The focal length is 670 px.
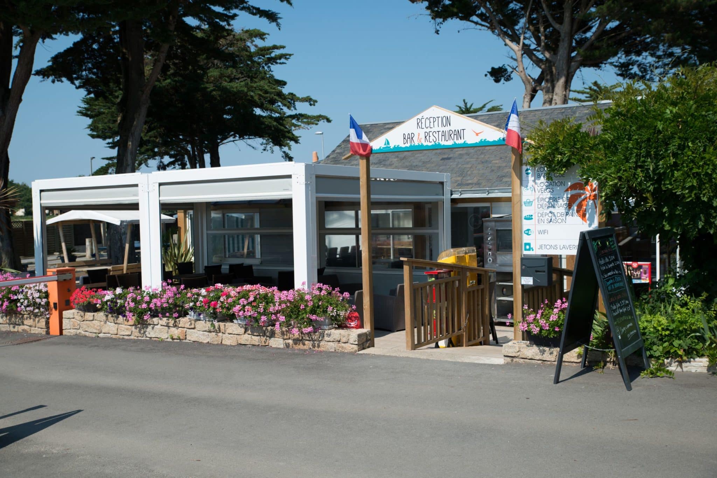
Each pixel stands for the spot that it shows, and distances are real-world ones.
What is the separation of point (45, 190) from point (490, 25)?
2022 cm

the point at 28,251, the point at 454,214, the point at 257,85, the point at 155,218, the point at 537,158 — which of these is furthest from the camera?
the point at 28,251

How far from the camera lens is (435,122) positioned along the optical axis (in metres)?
8.95

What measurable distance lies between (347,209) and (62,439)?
9220mm

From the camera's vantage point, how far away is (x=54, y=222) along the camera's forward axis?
19.0 metres

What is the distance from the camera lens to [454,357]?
799cm

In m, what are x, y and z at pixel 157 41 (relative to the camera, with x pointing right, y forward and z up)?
(-5.96, 20.00, 5.86)

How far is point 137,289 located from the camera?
10.4 m

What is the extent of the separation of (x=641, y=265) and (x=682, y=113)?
3.25 metres

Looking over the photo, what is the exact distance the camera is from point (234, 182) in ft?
32.6

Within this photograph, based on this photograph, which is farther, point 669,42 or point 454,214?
point 669,42

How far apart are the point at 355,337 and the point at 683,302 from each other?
373cm

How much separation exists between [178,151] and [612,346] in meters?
31.8

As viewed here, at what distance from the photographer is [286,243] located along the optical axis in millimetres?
15219

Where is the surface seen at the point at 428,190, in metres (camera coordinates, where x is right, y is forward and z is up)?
(1.32, 12.78, 0.92)

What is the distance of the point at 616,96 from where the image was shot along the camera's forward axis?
697 cm

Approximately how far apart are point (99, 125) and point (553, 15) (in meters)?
22.4

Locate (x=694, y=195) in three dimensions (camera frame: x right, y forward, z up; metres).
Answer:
(3.14, 6.30, 0.41)

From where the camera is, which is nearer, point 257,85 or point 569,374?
point 569,374

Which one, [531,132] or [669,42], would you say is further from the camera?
[669,42]

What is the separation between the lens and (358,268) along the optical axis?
1420 centimetres

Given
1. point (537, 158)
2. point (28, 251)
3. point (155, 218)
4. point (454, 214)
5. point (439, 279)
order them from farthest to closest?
point (28, 251) > point (454, 214) > point (155, 218) > point (439, 279) > point (537, 158)

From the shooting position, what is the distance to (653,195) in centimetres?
676
